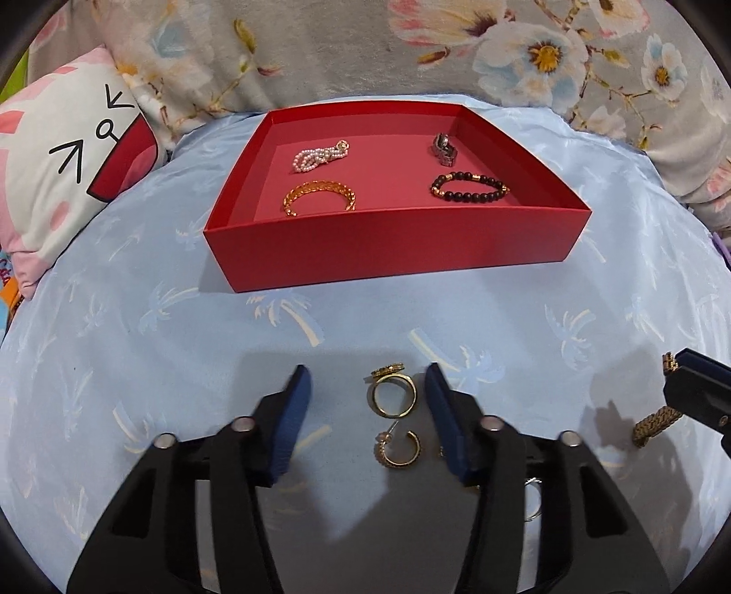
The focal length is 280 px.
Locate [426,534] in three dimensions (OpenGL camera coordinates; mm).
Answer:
(24, -94, -80)

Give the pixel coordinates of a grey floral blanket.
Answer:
[411, 50]

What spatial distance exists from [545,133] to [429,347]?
39.1 cm

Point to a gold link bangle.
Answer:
(319, 196)

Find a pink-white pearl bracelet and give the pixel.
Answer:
[319, 155]

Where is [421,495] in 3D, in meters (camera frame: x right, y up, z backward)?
(0.023, -0.080, -0.092)

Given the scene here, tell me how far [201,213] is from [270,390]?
0.622ft

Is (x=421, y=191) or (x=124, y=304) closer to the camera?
(x=124, y=304)

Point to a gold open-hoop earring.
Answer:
[399, 449]

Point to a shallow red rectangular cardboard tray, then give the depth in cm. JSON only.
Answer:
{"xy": [397, 249], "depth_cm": 14.9}

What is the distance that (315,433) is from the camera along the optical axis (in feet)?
0.361

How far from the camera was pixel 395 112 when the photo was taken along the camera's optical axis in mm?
288

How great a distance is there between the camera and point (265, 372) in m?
0.128

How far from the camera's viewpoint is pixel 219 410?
0.373 ft

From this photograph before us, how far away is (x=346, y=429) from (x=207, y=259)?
153mm

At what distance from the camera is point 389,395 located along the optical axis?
122 millimetres

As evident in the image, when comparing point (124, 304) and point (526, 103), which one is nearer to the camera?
point (124, 304)

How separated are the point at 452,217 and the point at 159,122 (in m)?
0.547

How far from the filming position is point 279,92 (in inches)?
14.02

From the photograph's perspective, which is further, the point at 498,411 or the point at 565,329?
the point at 565,329

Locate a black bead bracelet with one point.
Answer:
(468, 187)

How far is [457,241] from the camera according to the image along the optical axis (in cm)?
15.0

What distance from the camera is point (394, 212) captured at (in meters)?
0.129
